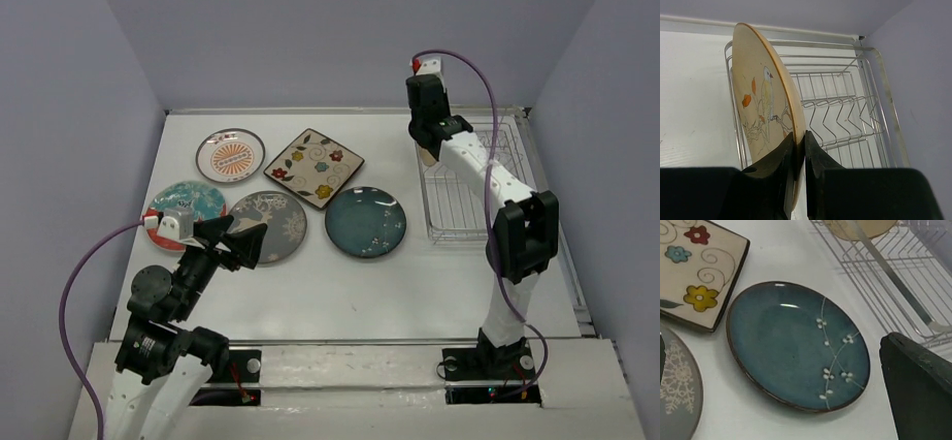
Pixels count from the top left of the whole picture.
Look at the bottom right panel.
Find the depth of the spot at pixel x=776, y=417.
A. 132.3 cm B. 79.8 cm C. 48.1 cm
C.
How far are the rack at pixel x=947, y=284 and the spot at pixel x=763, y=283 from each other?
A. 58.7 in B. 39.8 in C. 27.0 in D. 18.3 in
D.
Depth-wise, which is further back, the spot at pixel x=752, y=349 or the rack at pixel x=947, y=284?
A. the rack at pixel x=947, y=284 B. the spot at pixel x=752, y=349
A.
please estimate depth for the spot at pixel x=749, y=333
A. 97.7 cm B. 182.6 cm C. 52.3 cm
C.
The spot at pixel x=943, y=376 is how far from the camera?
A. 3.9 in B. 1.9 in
A.
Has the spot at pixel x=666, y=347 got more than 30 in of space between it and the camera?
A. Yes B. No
B.
